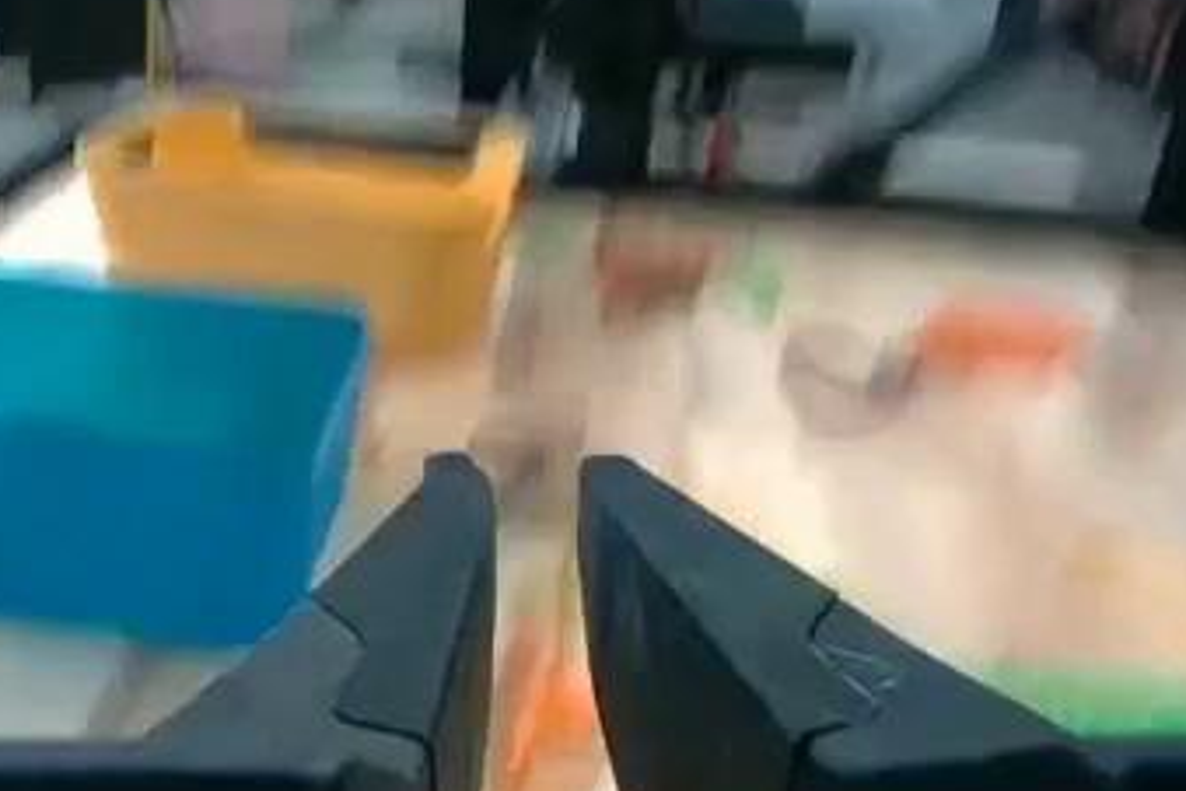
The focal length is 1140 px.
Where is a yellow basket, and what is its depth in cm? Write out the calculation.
Position in the image: (239, 211)
Edges: (98, 215), (500, 241)
Span in pixels = √((500 − 98)² + (241 − 215)²) = 403 px
True span ≈ 18.7 cm
Distance = focal length × true span ÷ span in pixels = 1140 × 18.7 ÷ 403 = 52.9 cm
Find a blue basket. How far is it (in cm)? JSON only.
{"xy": [99, 491], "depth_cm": 31.7}
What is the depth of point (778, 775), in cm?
6.0
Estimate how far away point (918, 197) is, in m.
0.734
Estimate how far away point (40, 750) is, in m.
0.035
